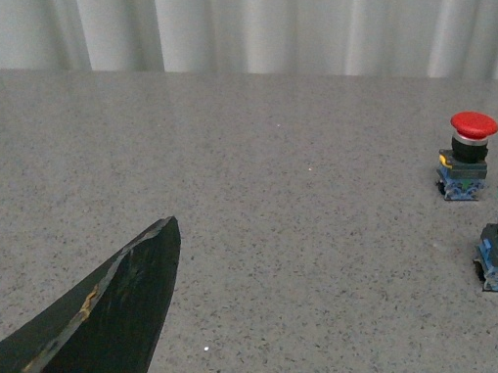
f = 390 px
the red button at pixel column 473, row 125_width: 1.4 inches
